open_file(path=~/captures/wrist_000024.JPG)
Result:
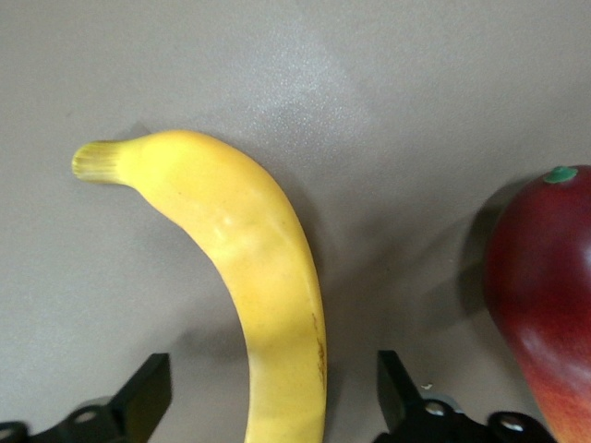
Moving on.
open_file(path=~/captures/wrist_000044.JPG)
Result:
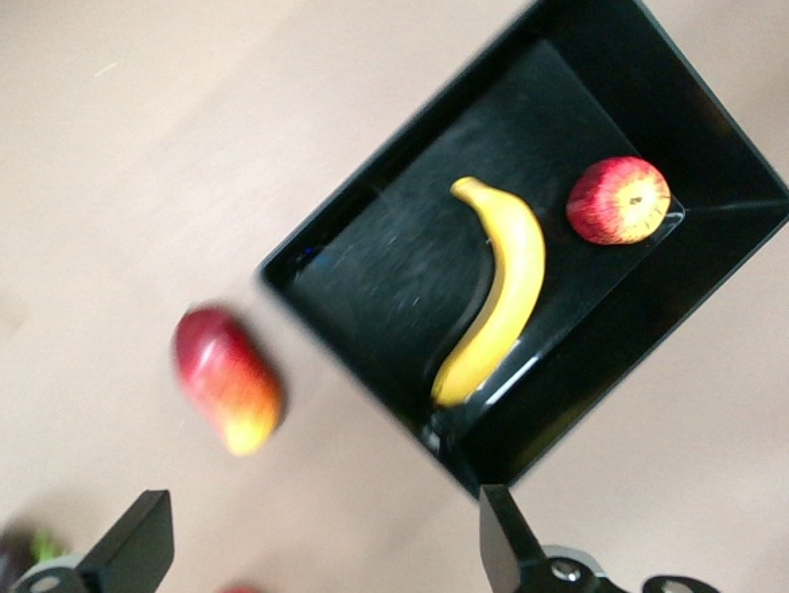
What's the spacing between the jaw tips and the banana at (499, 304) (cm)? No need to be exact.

28 centimetres away.

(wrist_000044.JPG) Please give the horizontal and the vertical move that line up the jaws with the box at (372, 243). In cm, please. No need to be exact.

That's 2 centimetres right and 9 centimetres up.

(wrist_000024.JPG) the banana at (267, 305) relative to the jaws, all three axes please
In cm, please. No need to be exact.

0 centimetres left, 4 centimetres up and 3 centimetres back to reach the banana at (267, 305).

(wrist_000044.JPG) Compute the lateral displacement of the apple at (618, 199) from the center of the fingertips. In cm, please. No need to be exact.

It's 21 centimetres right.

